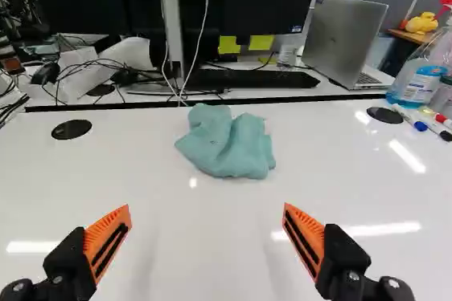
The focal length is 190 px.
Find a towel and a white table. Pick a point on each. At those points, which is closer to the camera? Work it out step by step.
Towel: pixel (230, 147), depth ≈ 37.8 cm
White table: pixel (183, 285), depth ≈ 22.3 cm
Comparison: 22.3 < 37.8
Closer to the camera: white table
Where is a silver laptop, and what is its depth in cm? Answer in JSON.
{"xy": [347, 35], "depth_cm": 58.5}
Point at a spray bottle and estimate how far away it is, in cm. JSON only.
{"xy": [420, 76], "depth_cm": 50.0}
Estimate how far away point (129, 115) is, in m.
0.52
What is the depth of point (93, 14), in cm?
47.2
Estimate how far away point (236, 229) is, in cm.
27.6
